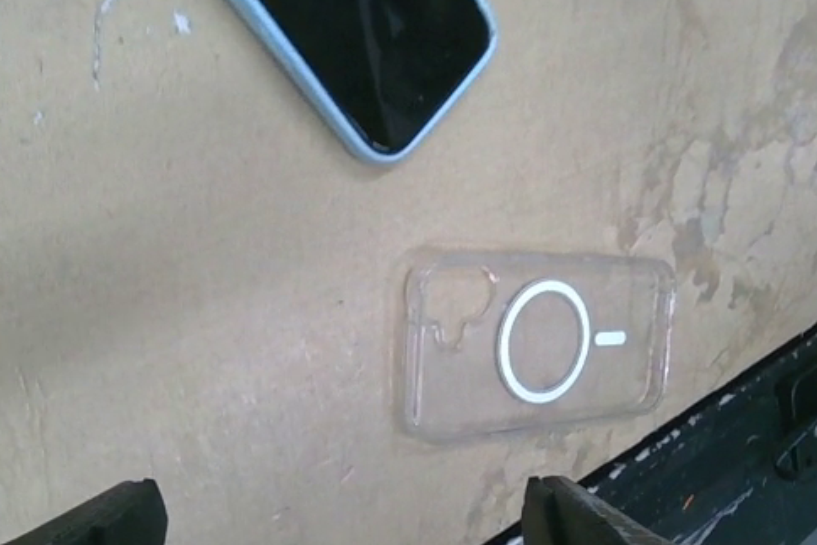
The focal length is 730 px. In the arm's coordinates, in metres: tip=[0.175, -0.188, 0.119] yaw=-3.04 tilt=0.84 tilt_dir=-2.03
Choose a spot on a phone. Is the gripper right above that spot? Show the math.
Phone: pixel (375, 26)
Going straight down, the gripper lands at: (188, 402)
Offset right in the image ≈ 0.062 m
Offset up in the image ≈ 0.125 m
Image right, in the arm's axes = (cos(yaw), sin(yaw)) = (cos(-3.04), sin(-3.04)) = (-0.995, -0.101)
Image up, in the arm's axes = (-sin(yaw), cos(yaw)) = (0.101, -0.995)
Move = offset right × image right + offset up × image up = 0.062 × (-0.995, -0.101) + 0.125 × (0.101, -0.995) = (-0.049, -0.131) m
New position = tip + move = (0.175, -0.188) + (-0.049, -0.131) = (0.126, -0.319) m
Distance to move = √((-0.049)² + (-0.131)²) = 0.140 m
Lined up (within 0.02 m)? 0.140 ≥ 0.02, so no
